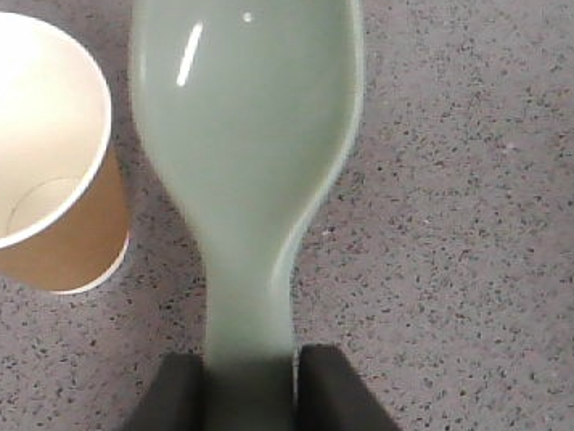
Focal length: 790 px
What's the camera's distance to pixel (x=23, y=256)?
1: 389 millimeters
2: 271 millimeters
3: 189 millimeters
4: 131 millimeters
=> 2
Estimate the distance between the camera and pixel (x=55, y=187).
1: 387 millimeters
2: 191 millimeters
3: 784 millimeters
=> 1
depth from camera for pixel (x=270, y=267)
1: 70 millimeters
2: 125 millimeters
=> 2
Relative to the camera, is pixel (x=206, y=380) farther off than pixel (x=531, y=2)?
1: No
2: Yes
=> 1
How far from the camera would you say pixel (x=0, y=388) is?
1: 1054 millimeters
2: 618 millimeters
3: 362 millimeters
4: 212 millimeters
=> 3
I want to know how far pixel (x=404, y=42) is from the camera.
1: 195 millimeters
2: 428 millimeters
=> 2
